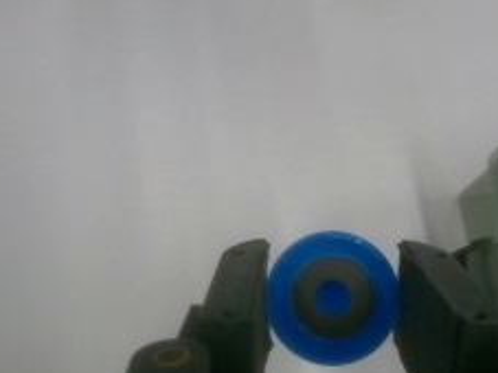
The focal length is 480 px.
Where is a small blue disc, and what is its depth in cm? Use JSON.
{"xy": [336, 246], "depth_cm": 8.5}
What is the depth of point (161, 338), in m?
0.161
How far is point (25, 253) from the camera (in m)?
0.162
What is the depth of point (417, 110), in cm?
18.9
